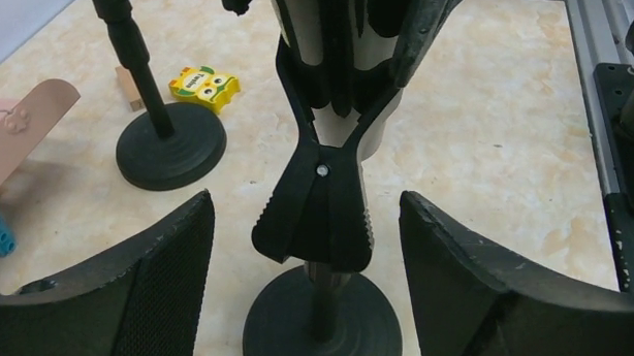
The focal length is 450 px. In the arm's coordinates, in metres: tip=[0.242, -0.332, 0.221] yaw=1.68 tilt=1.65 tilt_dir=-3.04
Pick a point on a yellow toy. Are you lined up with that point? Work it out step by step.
Yellow toy: at (203, 88)
Spot straight below the gripper: (306, 203)
Offset right in the image ≈ -0.131 m
Offset up in the image ≈ 0.298 m
Image right, in the arm's axes = (cos(yaw), sin(yaw)) = (cos(1.68), sin(1.68)) = (-0.109, 0.994)
Image up, in the arm's axes = (-sin(yaw), cos(yaw)) = (-0.994, -0.109)
Move = offset right × image right + offset up × image up = -0.131 × (-0.109, 0.994) + 0.298 × (-0.994, -0.109) = (-0.282, -0.163) m
Target = tip + move = (0.242, -0.332) + (-0.282, -0.163) = (-0.040, -0.495) m
Length of the move = √((-0.282)² + (-0.163)²) = 0.326 m
Lined up (within 0.02 m)? 0.326 ≥ 0.02, so no
